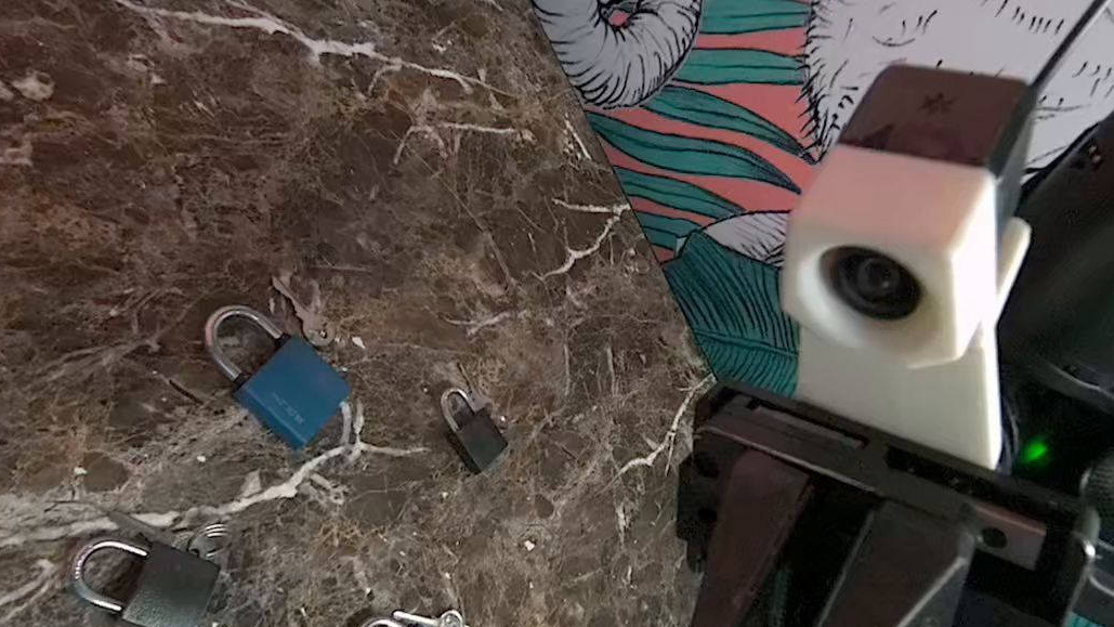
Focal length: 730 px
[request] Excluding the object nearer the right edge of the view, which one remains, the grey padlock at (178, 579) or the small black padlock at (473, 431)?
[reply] The grey padlock
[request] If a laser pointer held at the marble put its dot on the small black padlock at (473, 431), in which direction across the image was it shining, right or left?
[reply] Right
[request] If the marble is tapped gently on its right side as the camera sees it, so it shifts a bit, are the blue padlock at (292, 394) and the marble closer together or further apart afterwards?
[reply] Further apart
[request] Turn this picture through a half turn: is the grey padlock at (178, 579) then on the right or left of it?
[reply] Right
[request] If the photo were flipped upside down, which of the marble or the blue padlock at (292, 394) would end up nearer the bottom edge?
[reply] The marble
